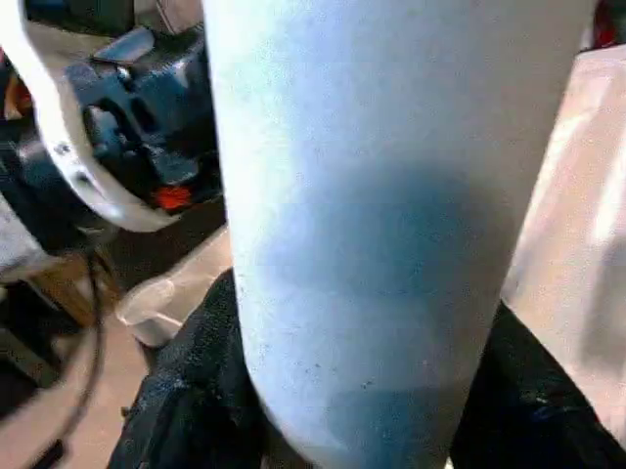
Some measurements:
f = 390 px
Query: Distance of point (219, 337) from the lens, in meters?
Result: Maybe 0.072 m.
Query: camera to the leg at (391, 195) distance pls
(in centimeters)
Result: Estimated at 4.4 cm.
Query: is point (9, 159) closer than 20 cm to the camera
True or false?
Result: true
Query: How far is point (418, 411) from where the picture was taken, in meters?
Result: The camera is 0.063 m from point (418, 411).
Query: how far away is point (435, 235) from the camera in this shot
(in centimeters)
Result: It's about 4.7 cm away.
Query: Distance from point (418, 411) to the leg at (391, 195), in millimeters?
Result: Somewhere around 39 mm.
